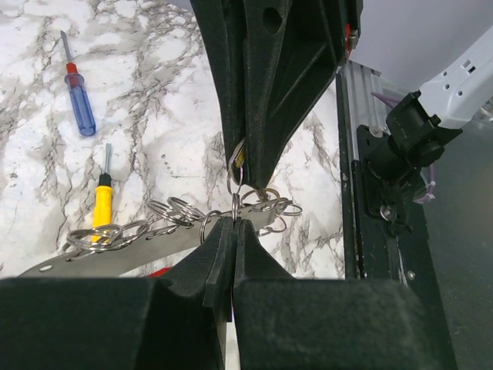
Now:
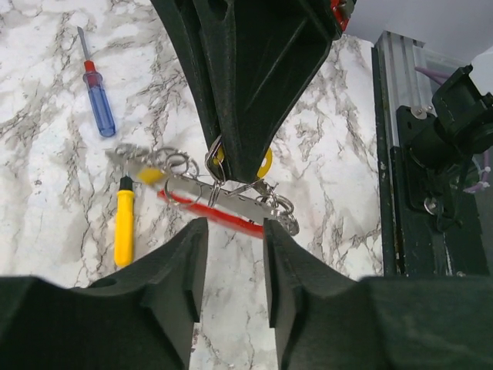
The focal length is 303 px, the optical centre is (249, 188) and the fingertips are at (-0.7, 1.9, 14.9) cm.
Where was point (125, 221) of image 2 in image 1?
[104, 216]
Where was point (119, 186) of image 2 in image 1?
[98, 182]
